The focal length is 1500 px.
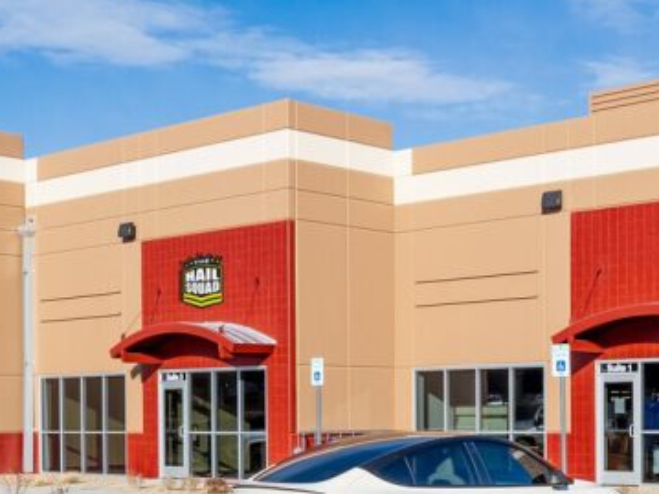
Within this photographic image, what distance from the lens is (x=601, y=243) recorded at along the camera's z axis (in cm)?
2638

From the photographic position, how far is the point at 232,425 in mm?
27876

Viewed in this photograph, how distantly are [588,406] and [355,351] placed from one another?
4327 millimetres

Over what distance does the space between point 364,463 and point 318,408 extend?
41.7ft

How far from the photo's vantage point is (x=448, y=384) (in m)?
28.5

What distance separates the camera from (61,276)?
31.3 metres

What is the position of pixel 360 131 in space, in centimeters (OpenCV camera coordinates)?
(57, -218, 2863)

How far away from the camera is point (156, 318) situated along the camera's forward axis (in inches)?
1152

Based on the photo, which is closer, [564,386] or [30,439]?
[564,386]

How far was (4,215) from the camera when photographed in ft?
104

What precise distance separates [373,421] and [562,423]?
616 centimetres

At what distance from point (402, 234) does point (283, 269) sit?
137 inches

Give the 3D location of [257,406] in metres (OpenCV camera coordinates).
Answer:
(-1.31, 2.93, 27.47)

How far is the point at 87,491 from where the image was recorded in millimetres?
25813

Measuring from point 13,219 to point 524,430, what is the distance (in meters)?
11.9

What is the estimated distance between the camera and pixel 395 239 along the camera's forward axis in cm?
2928

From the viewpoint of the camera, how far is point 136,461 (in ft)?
95.6

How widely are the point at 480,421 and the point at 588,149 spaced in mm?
5306

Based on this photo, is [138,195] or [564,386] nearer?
[564,386]

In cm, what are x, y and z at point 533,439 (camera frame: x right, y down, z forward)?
(360, 344, 2722)
